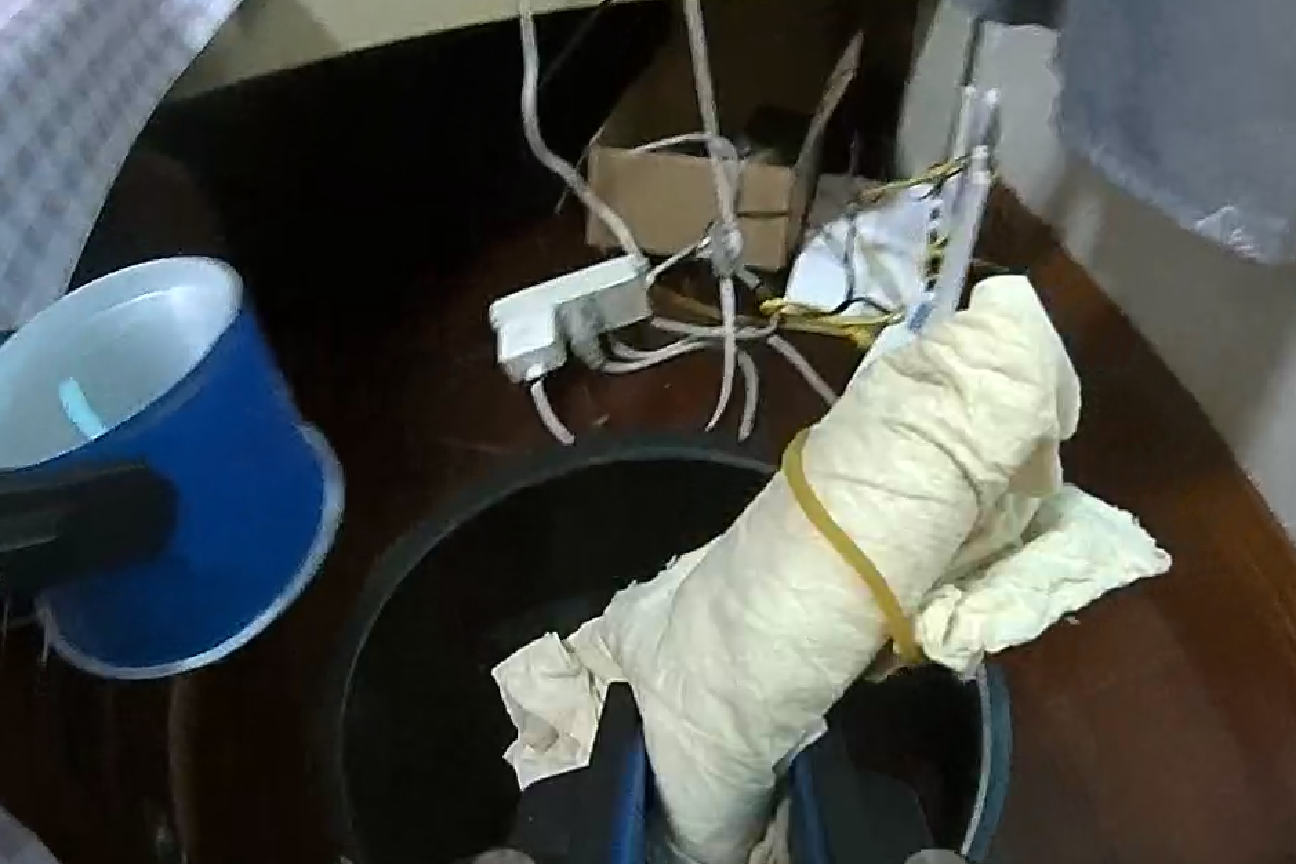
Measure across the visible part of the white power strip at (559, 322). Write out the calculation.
True span ≈ 13.4 cm
Edges: (497, 347), (646, 289)
Span in pixels = √((646 - 497)² + (347 - 289)²) = 160 px
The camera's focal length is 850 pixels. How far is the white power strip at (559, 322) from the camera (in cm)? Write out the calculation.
Depth = focal length · true span / span in pixels = 850 · 13.4 / 160 = 71.2 cm
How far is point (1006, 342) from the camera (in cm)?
9.1
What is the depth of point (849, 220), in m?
0.80
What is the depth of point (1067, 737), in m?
0.51
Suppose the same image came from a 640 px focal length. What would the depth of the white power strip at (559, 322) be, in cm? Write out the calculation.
Depth = focal length · true span / span in pixels = 640 · 13.4 / 160 = 53.6 cm
